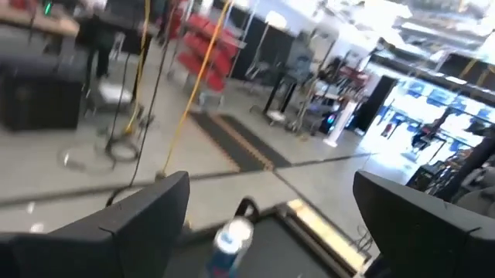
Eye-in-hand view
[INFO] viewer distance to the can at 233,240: 464mm
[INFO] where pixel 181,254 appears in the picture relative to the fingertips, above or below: below
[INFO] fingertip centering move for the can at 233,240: left by 42mm / down by 275mm
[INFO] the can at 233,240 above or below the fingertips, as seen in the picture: below
